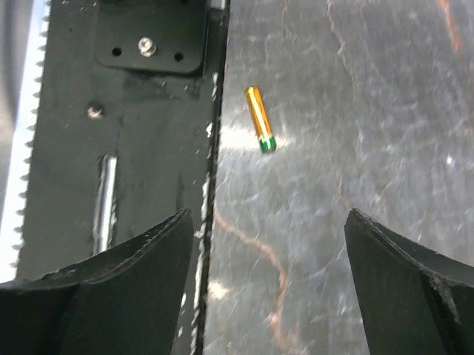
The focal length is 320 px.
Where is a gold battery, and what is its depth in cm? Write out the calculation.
Pixel: (253, 92)
Edge pixels: (251, 86), (270, 151)
Span in the image = √((270 − 251)² + (151 − 86)²) = 68 px
True span ≈ 4.6 cm
Distance = focal length × true span / span in the image = 320 × 4.6 / 68 = 21.6 cm
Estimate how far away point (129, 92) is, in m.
0.211
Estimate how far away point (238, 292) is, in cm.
20.6
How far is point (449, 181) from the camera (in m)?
0.220
